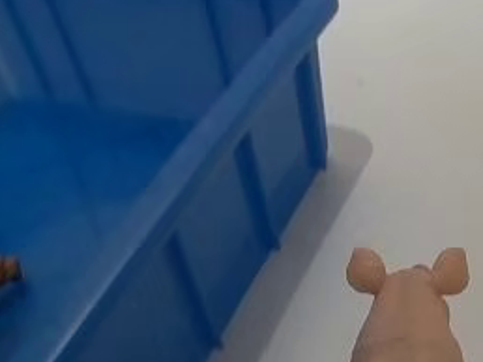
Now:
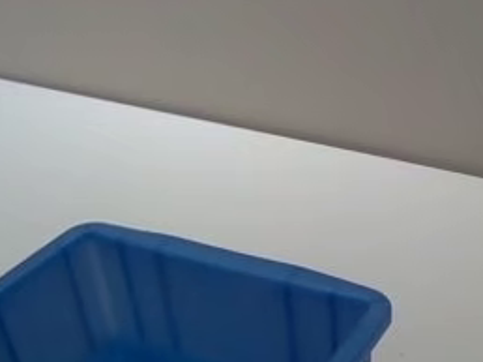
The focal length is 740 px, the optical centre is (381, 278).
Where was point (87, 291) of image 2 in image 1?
out of view
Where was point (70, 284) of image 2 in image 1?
out of view
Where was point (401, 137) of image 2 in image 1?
out of view
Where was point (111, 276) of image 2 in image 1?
out of view
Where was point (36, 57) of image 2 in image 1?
out of view
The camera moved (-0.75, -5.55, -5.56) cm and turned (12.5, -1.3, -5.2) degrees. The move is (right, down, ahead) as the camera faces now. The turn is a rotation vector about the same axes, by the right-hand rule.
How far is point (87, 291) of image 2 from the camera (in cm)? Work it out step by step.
In image 1: out of view, so can't triangulate
Depth by eye: about 38.7 cm
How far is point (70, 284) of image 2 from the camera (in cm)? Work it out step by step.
In image 1: out of view, so can't triangulate
Depth by eye: about 37.6 cm
